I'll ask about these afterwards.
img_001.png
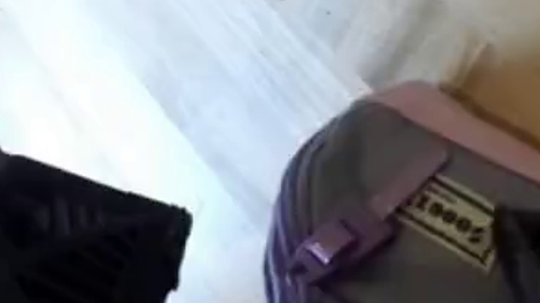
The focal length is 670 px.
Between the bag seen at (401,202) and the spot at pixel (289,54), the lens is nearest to the bag seen at (401,202).
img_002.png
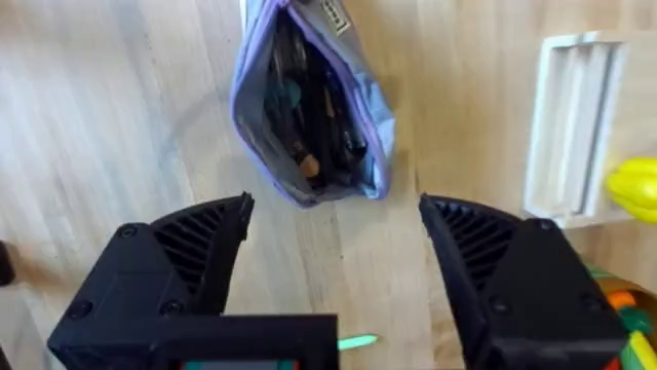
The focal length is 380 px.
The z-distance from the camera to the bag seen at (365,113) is 28 centimeters.
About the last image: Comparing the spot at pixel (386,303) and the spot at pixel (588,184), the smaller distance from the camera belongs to the spot at pixel (588,184).
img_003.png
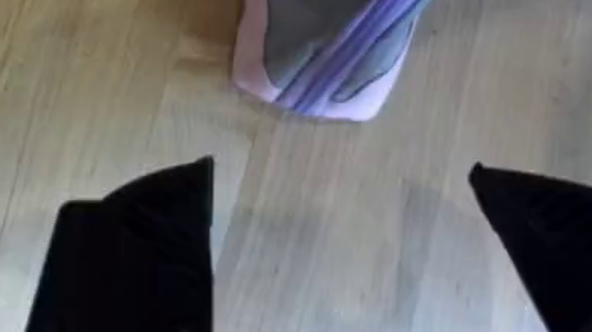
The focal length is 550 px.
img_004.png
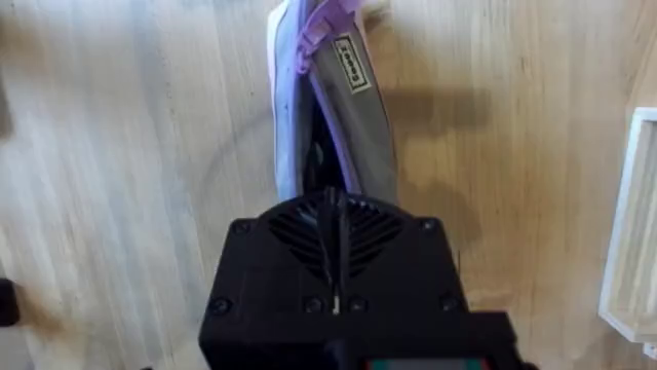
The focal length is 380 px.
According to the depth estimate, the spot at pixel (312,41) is 21 centimeters from the camera.
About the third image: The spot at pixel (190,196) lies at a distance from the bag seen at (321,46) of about 9 centimeters.
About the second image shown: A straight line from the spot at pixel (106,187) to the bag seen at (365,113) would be 26 centimeters long.
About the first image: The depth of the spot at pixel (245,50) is 32 centimeters.
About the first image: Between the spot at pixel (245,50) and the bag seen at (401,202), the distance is 14 centimeters.
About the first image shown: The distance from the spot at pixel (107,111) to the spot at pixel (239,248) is 12 centimeters.
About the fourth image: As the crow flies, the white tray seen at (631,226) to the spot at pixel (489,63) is 18 centimeters.
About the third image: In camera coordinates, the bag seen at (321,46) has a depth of 21 centimeters.
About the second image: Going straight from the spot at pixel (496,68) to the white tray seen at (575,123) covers 10 centimeters.
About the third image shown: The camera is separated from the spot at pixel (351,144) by 27 centimeters.
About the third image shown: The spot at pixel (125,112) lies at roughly 24 centimeters from the camera.
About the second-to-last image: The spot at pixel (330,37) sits 20 centimeters from the camera.
